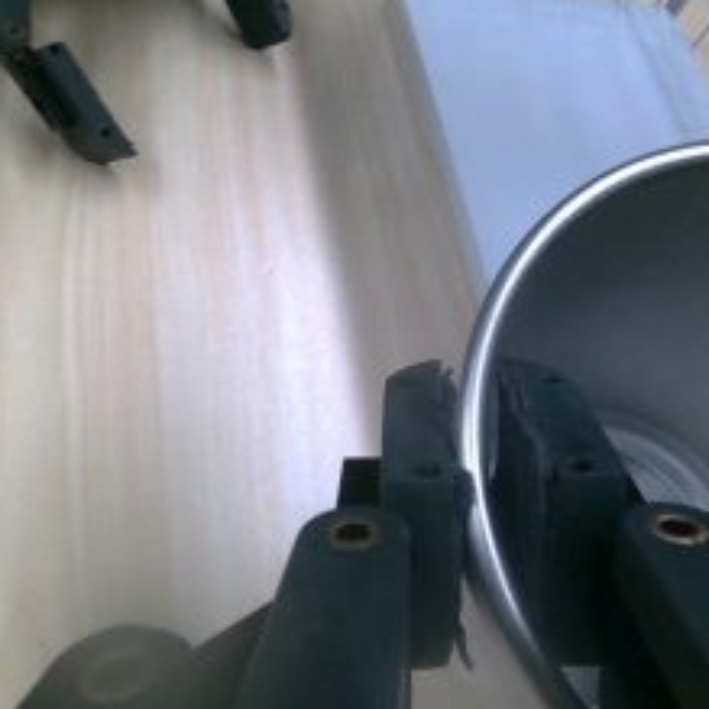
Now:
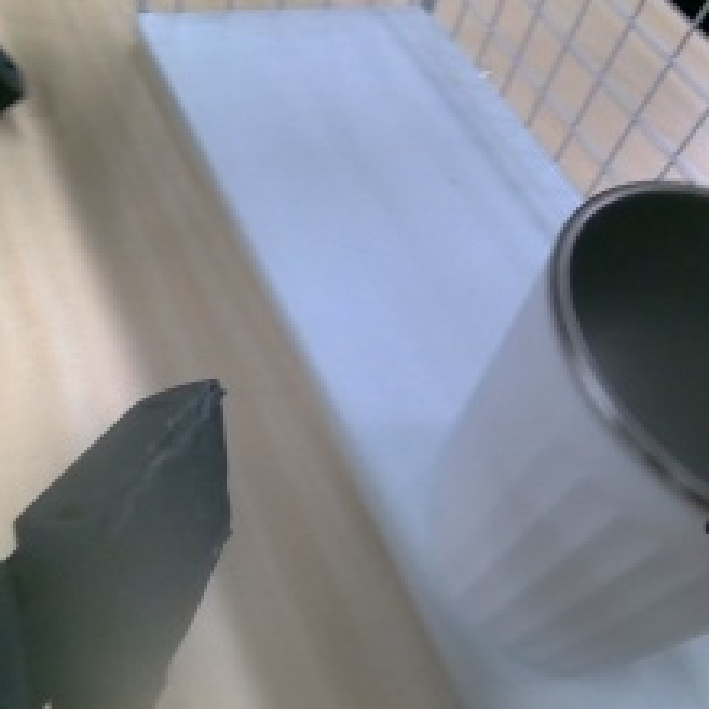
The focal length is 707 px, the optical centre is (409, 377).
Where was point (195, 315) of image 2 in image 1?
[403, 281]
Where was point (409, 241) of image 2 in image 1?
hidden
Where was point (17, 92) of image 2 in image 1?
[286, 34]
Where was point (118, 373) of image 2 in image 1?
[329, 320]
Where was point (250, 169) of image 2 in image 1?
[480, 150]
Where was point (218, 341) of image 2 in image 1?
[420, 310]
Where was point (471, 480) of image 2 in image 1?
hidden
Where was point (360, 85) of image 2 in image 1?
[594, 82]
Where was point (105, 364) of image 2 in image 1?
[319, 309]
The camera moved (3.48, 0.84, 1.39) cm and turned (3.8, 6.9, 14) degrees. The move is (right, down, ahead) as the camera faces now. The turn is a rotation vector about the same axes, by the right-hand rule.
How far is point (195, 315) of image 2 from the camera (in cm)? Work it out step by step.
Same point in image 1: (403, 281)
Lens distortion: small
With the camera's turn undone = (403, 281) rotated by (-3.8, -6.9, -14) degrees = (301, 342)
Shift in x = 301 - 195 = 106 px
Pixels from centre = 301 - 409 = -108 px
Depth = (focal length * move right - pixels from centre * move ahead) / shift = (707 * 3.48 - (-108) * 1.39) / 106 = (2460.36 - (-150.12)) / 106 = 2610.48 / 106 = 24.6 cm
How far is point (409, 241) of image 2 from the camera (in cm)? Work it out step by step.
Same point in image 1: hidden, so can't triangulate
Estimated depth ~ 27.0 cm
